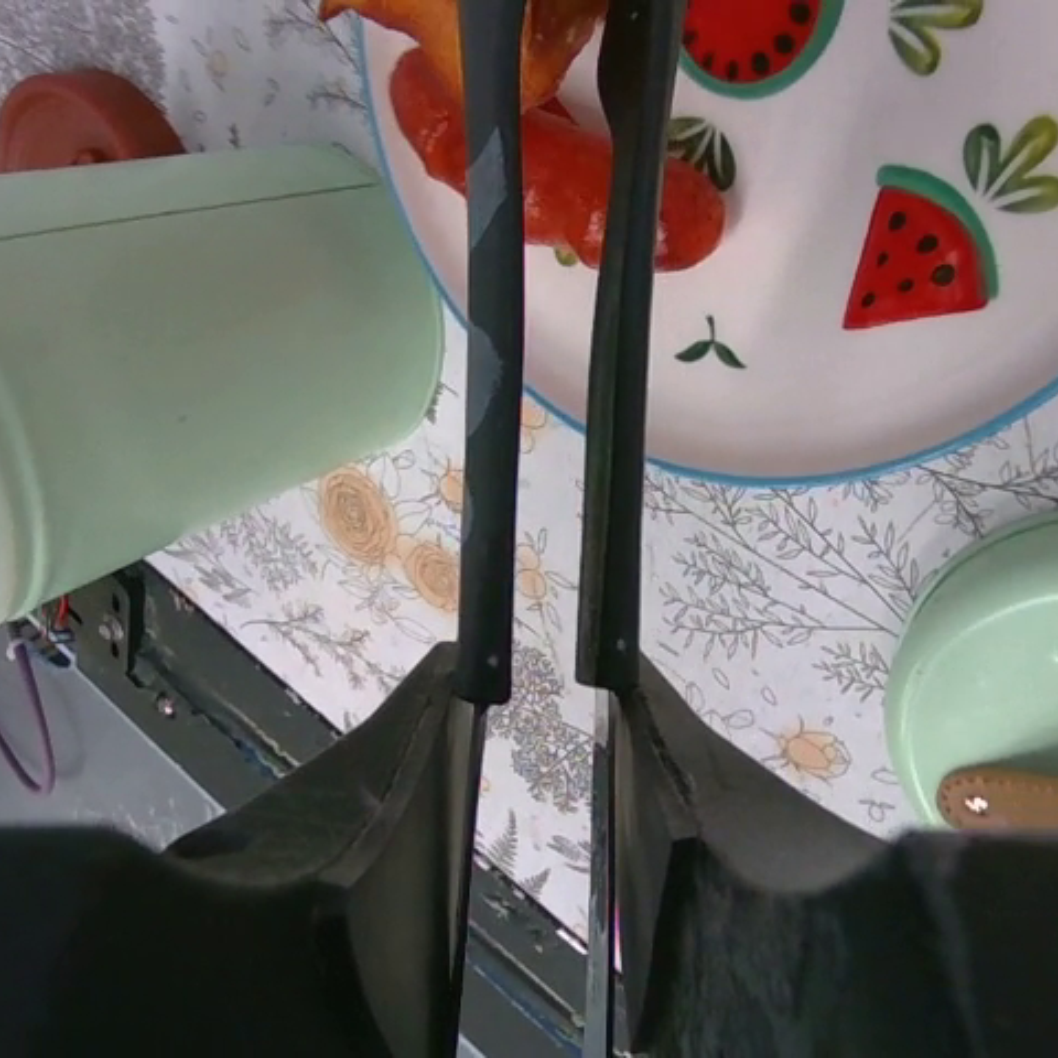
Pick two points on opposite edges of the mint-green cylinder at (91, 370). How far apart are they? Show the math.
Physical span ≈ 9.2 cm
Opposite edges: (1, 176), (170, 540)
Apparent span = sqrt((170 - 1)^2 + (540 - 176)^2) = 401 px
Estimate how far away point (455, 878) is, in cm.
11.5
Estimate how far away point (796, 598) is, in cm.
26.6
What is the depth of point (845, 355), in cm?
22.2
